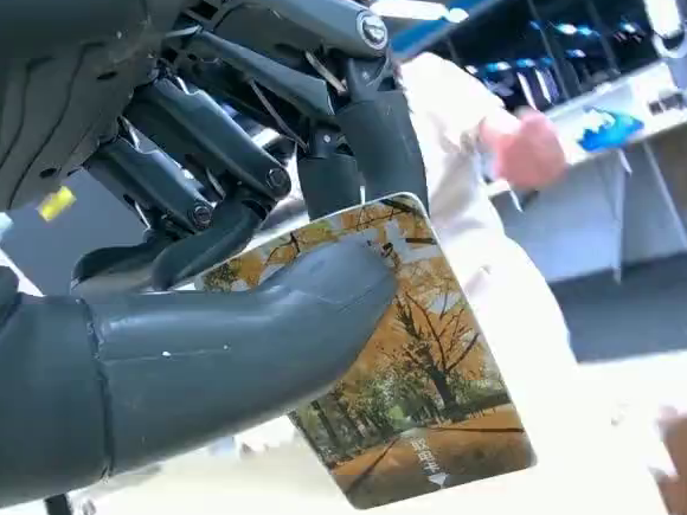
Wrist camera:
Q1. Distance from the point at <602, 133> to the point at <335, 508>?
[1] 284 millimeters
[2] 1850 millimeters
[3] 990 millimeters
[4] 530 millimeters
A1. [2]

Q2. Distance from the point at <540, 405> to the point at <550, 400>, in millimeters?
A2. 10 millimeters.

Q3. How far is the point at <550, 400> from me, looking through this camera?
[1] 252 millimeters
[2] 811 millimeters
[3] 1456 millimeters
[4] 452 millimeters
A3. [4]

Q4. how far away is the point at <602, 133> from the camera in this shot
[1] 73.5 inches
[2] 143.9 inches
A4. [1]

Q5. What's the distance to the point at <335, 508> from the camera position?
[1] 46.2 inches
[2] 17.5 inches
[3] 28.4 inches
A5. [2]

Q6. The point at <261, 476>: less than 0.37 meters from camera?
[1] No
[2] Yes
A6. [1]

